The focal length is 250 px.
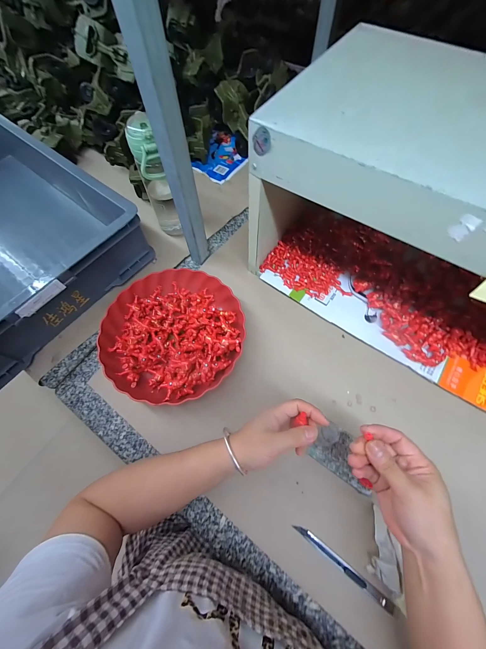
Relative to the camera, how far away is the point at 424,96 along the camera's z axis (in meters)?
0.305

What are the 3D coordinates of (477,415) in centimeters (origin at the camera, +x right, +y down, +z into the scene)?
(38.1, 14.8, 40.9)

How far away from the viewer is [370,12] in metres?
1.233

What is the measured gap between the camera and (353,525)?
1.170 feet

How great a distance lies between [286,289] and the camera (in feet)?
1.649

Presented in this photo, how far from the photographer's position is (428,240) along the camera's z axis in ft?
0.866

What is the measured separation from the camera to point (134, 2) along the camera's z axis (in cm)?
22.3

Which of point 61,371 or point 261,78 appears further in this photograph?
point 261,78

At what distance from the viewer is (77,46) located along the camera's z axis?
65.1 cm

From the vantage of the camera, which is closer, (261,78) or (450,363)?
(450,363)

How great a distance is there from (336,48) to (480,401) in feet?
1.871

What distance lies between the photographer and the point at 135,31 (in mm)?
237

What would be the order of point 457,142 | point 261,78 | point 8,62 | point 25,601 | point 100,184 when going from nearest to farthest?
point 25,601, point 457,142, point 100,184, point 261,78, point 8,62

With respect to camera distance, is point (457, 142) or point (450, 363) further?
point (450, 363)

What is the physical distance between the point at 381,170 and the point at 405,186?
2.8cm

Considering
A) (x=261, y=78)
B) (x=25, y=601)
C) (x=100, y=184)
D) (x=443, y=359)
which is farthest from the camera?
(x=261, y=78)

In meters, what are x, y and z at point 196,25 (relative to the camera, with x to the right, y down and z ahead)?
(-0.114, -0.738, 0.622)

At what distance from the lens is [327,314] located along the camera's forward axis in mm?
479

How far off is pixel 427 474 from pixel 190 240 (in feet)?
1.613

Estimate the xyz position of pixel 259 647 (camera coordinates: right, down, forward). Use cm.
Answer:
(1.4, 27.8, 21.7)

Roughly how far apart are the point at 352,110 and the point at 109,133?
0.636 meters

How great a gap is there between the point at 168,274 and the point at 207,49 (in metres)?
0.637

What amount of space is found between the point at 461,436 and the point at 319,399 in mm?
226
